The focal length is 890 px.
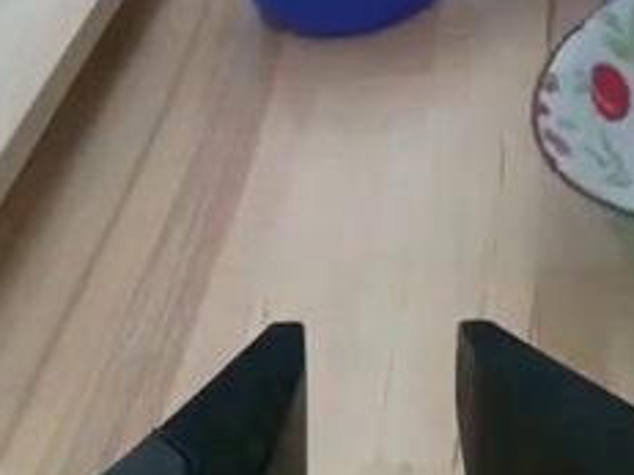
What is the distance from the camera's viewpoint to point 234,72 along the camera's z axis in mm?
400

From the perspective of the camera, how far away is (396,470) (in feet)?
0.816

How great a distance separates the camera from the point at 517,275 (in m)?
0.287

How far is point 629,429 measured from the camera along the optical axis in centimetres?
7.5

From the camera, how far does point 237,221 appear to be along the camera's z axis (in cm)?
33.2

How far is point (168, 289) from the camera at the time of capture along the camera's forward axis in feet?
1.036

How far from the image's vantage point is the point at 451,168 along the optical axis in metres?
0.327

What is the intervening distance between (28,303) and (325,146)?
0.127 metres

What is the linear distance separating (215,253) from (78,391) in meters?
0.068

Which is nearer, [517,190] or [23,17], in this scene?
[517,190]

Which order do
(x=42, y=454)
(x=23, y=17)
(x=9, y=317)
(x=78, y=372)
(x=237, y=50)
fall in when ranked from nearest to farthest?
(x=42, y=454) → (x=78, y=372) → (x=9, y=317) → (x=23, y=17) → (x=237, y=50)

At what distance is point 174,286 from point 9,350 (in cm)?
6.2

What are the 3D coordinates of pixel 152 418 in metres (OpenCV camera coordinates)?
(-0.052, 0.057, 0.279)

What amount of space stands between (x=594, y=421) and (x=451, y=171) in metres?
0.253

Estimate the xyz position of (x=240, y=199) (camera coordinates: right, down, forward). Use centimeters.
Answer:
(-2.9, -1.5, 34.0)

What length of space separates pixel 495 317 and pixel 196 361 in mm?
97

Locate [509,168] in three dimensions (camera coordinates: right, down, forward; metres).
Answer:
(0.069, -0.025, 0.321)

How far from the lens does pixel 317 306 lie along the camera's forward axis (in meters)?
0.296

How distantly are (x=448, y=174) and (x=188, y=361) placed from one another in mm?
115

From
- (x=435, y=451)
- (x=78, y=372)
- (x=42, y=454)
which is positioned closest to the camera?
(x=435, y=451)

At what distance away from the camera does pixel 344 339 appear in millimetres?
285

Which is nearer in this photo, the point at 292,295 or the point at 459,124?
the point at 292,295

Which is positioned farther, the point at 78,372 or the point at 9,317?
the point at 9,317
